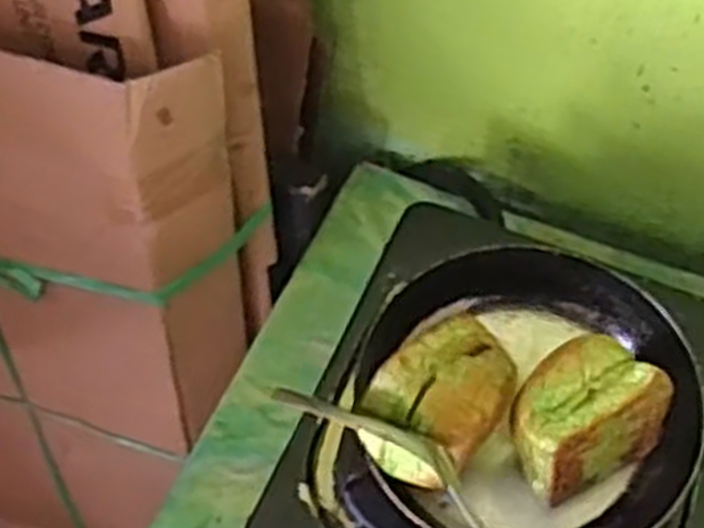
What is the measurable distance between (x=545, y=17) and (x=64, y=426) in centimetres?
59.3

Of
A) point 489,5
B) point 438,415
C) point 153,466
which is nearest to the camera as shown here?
point 438,415

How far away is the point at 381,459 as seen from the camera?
60.0cm

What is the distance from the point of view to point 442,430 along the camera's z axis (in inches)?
22.27

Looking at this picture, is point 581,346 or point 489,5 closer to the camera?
point 581,346

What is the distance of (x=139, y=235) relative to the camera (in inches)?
29.13

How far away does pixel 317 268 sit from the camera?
872 millimetres

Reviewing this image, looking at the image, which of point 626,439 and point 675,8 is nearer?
point 626,439

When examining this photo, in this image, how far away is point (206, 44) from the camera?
700 millimetres

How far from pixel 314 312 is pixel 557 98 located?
0.858 ft

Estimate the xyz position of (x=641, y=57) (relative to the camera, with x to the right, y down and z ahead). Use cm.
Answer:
(21.4, -15.3, 74.3)

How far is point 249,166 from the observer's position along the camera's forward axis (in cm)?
79.3

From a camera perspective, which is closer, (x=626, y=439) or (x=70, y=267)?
(x=626, y=439)

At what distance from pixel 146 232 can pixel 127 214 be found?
1.9 cm

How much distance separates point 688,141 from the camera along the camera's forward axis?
78.4cm

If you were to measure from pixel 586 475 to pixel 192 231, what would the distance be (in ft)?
1.115

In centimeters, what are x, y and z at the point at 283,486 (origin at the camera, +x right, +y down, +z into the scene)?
(-4.4, 14.3, 66.5)

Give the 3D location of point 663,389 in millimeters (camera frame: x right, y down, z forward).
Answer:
(186, 75, 596)

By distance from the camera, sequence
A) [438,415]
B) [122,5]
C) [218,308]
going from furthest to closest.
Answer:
1. [218,308]
2. [122,5]
3. [438,415]

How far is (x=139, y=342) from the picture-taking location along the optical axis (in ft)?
2.812

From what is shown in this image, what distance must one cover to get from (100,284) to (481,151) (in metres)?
0.341

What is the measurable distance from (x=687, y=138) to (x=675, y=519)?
30.2cm

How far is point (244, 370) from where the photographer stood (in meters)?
0.830
